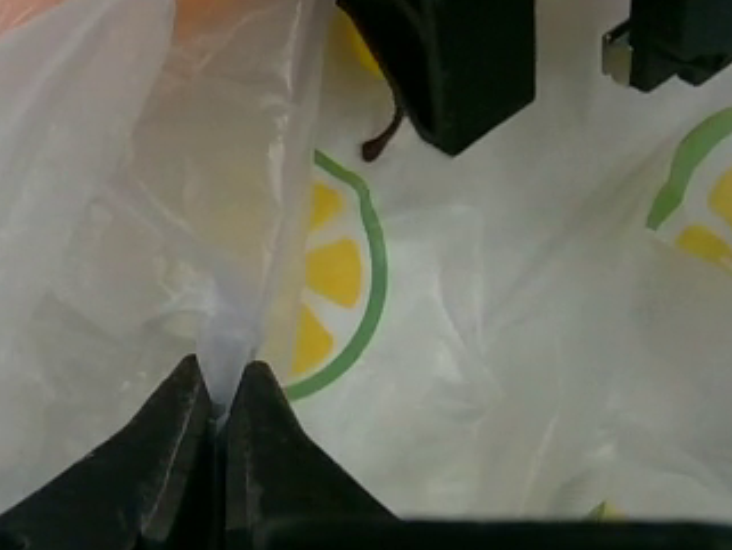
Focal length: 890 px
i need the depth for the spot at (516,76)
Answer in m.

0.16

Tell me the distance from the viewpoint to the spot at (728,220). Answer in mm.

258

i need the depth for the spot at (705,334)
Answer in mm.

257

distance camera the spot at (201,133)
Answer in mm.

202

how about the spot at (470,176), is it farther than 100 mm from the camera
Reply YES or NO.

YES

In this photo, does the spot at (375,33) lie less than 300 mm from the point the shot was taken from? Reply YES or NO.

YES

